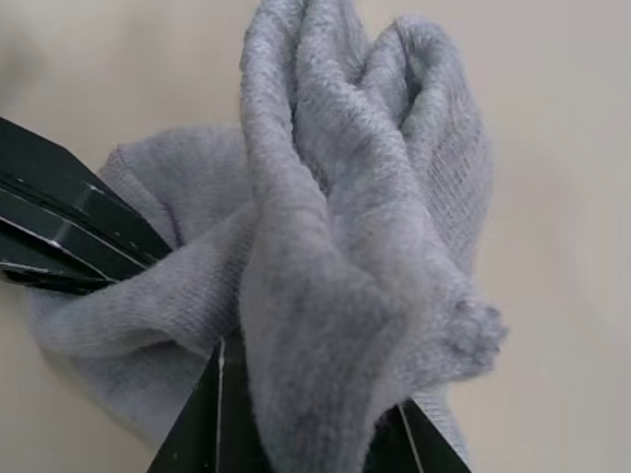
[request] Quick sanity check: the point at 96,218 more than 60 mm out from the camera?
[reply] yes
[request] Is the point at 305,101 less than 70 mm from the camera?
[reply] no
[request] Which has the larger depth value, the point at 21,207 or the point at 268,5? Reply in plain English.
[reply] The point at 21,207.
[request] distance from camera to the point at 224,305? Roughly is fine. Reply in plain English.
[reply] I'd estimate 101 mm.
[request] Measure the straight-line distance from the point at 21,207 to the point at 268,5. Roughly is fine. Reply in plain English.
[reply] approx 68 mm
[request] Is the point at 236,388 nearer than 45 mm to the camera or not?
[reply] no
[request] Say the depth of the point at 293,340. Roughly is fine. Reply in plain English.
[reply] About 62 mm.
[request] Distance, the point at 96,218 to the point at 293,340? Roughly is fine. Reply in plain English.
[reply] 79 mm
